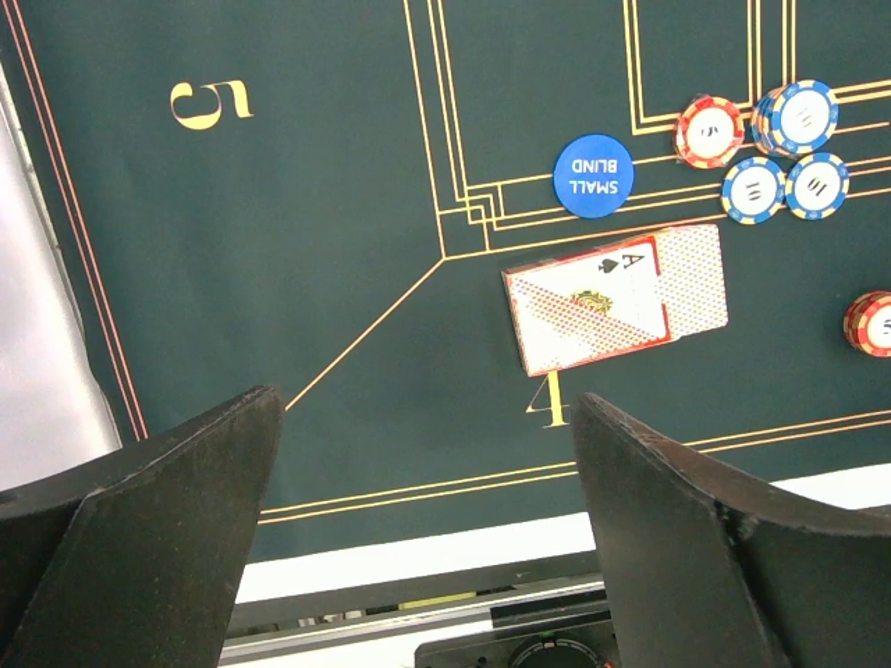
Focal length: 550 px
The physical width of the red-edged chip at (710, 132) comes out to 4.1 centimeters.
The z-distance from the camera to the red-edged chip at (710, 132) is 31.9 centimeters.
